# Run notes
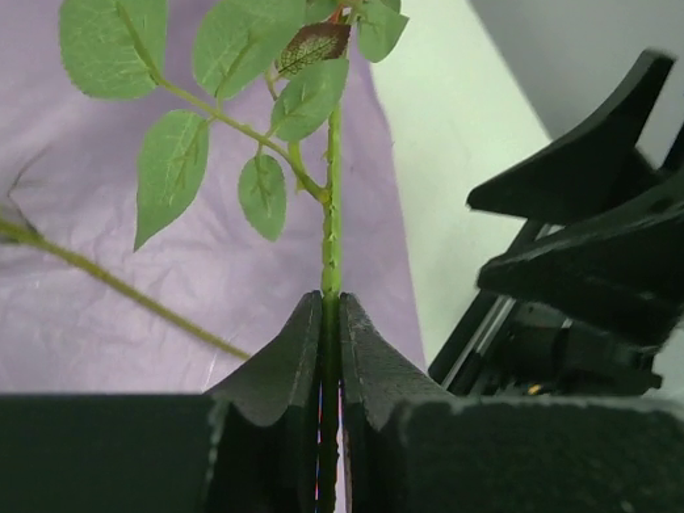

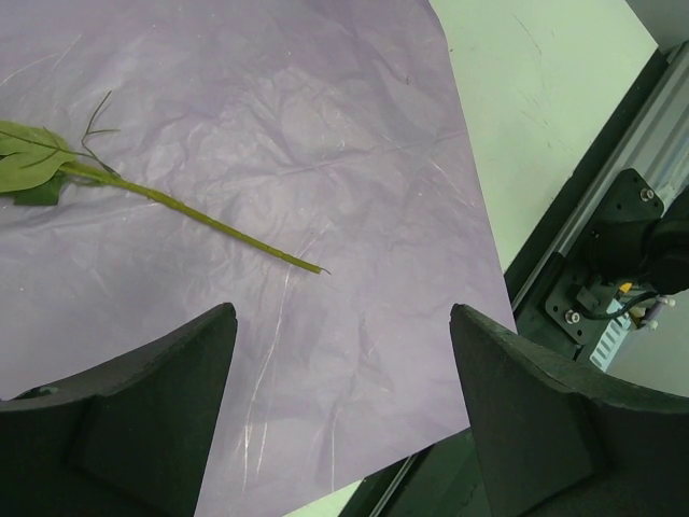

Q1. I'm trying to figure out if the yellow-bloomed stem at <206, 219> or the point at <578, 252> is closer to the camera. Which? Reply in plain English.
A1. The yellow-bloomed stem at <206, 219>, I think.

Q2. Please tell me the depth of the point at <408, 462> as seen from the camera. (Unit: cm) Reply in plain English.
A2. The point at <408, 462> sits about 38.0 centimetres away.

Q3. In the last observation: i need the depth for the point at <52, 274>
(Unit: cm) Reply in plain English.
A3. About 28.8 centimetres from the camera.

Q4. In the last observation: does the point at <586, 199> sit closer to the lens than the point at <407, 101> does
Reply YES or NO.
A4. NO

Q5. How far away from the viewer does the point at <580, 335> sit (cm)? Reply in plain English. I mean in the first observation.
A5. Approximately 46.3 centimetres.

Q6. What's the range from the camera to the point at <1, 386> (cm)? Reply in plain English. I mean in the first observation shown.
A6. The depth is 30.3 centimetres.

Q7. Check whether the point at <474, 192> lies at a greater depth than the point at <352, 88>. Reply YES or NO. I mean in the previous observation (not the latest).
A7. NO

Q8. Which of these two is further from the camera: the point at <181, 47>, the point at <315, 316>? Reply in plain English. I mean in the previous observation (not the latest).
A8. The point at <181, 47>.

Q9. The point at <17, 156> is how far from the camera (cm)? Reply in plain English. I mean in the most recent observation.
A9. Roughly 26.3 centimetres.

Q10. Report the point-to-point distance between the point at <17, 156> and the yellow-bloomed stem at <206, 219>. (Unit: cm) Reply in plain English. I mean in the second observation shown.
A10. Somewhere around 12.0 centimetres.

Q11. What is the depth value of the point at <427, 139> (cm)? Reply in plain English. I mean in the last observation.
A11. Roughly 38.4 centimetres from the viewpoint.

